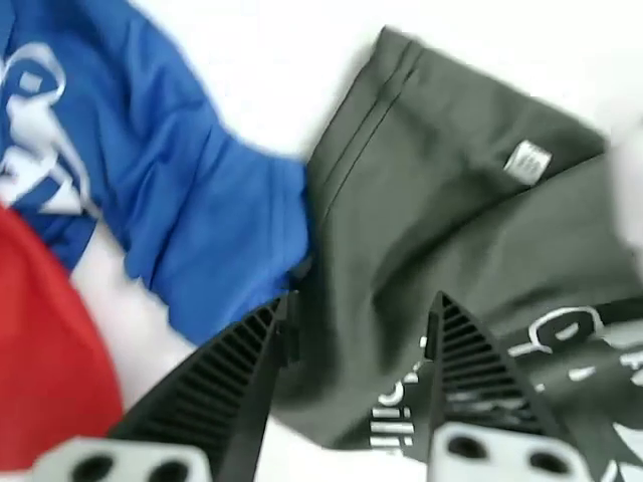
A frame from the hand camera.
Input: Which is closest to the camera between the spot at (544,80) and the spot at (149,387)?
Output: The spot at (544,80)
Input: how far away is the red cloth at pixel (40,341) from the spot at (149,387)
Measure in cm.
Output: About 5.4cm
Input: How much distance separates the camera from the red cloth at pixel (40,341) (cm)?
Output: About 21.3cm
